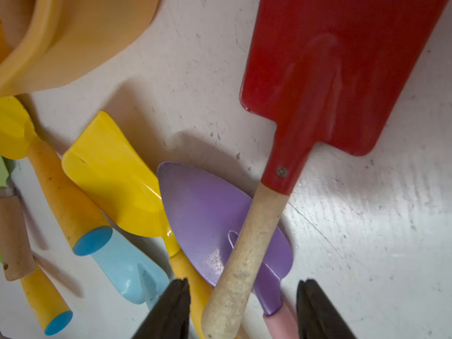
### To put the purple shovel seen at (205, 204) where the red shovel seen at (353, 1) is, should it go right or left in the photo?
right

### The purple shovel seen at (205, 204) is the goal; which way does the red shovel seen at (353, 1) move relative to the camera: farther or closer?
farther

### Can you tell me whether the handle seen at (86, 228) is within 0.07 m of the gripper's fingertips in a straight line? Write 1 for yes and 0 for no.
0

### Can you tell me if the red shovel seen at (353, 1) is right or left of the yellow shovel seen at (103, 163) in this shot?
right

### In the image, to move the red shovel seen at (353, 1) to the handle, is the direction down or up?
down

